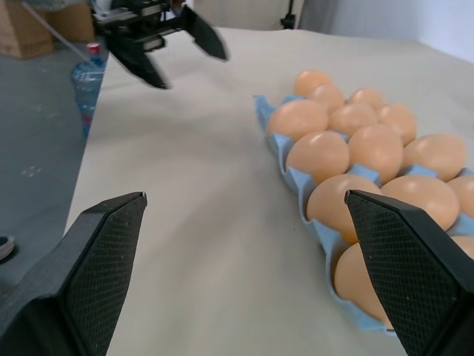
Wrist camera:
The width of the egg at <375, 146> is 0.042 m.
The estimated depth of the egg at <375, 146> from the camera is 0.221 m.
